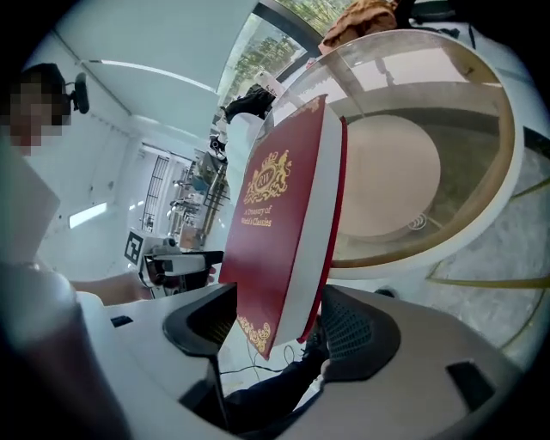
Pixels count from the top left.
**Question:** Find the real distance, not the image one, between the spot at pixel [174, 247] and the spot at pixel [260, 136]. (in centimetres)
**Answer:** Around 46.1 cm

**Question:** How far off is the spot at pixel [281, 193] from whoever took this picture, in centimetres?
**Answer:** Around 10.4 cm

**Question:** Depth check: which is nearer the camera, the spot at pixel [174, 247] or the spot at pixel [241, 149]?
**Answer:** The spot at pixel [174, 247]

**Question:** How far away from the viewer does the spot at pixel [260, 136] sit, in centimetres?
**Answer:** Around 43.8 cm

